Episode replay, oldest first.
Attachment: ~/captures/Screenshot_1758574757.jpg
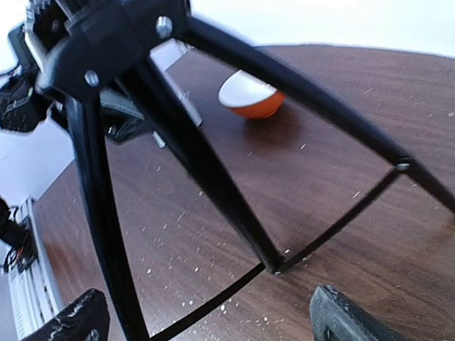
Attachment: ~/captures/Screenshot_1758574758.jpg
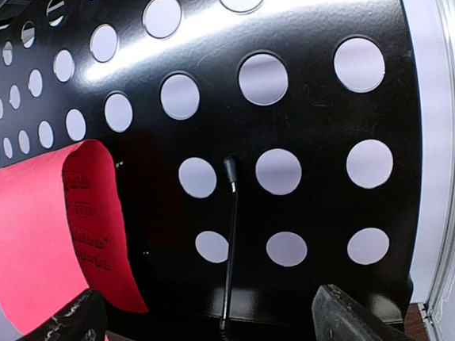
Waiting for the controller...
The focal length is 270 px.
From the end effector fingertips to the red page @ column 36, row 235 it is 110 millimetres.
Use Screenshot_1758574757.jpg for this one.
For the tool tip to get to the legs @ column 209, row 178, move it 1 millimetre right, 21 millimetres up and 66 millimetres forward.
